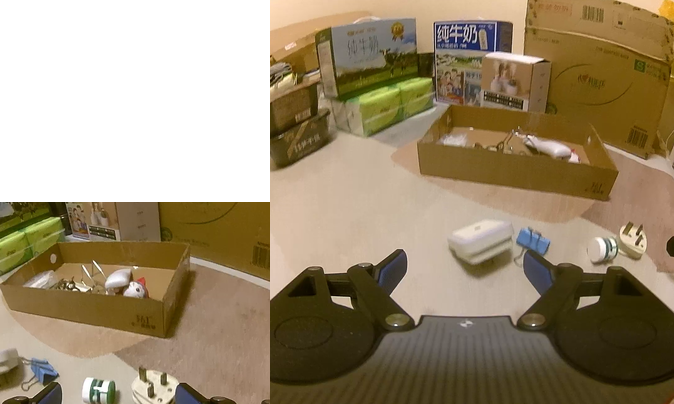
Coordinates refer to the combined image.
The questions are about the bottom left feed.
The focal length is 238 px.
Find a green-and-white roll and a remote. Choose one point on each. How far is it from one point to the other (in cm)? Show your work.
Green-and-white roll: at (99, 390), depth ≈ 26.1 cm
Remote: at (118, 278), depth ≈ 38.6 cm
Offset across the image ≈ 15.6 cm
Depth offset = 38.6 - 26.1 = 12.5 cm
Distance = √(offset across the image² + depth offset²) = √(15.6² + 12.5²) = 20.0 cm
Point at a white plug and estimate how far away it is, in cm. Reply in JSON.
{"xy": [153, 389], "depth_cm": 25.7}
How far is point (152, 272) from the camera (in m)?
0.50
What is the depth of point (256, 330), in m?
0.33
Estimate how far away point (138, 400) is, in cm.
25.8
